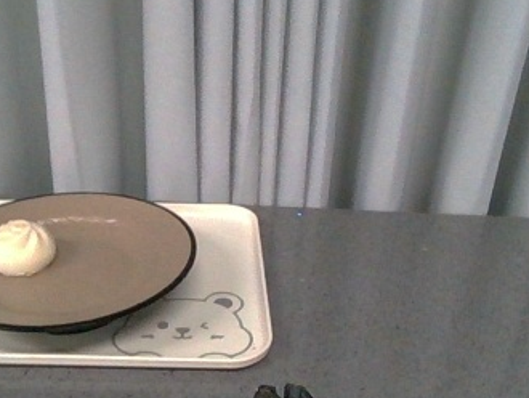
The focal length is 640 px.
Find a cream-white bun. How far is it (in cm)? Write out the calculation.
Position in the image: (18, 247)
Opposite edges: (20, 220), (20, 275)
Size in the image = 275 - 220 = 55 px
Actual size ≈ 4.7 cm
Distance = focal length * actual size / size in the image = 640 * 4.7 / 55 = 54.7 cm
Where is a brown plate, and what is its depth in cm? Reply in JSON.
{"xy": [125, 251], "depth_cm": 59.0}
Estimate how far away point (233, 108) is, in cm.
67.9
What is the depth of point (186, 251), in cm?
54.7
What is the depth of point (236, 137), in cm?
69.4
